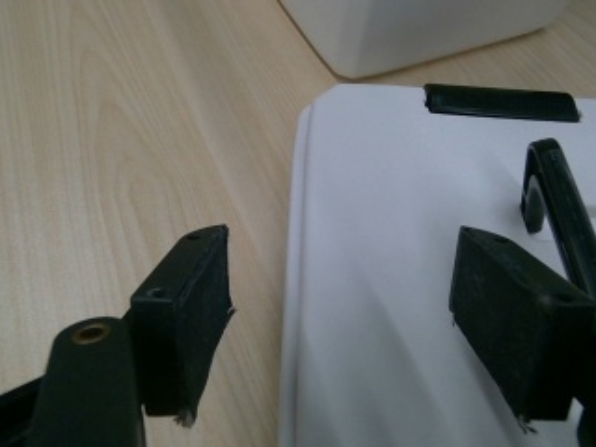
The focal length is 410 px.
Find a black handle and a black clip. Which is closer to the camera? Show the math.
Black handle: pixel (568, 224), depth ~ 10.3 cm
Black clip: pixel (500, 103), depth ~ 17.7 cm
Comparison: 10.3 < 17.7
Answer: black handle
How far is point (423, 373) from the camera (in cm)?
12.2
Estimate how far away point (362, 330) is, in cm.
12.7
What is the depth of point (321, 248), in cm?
14.0
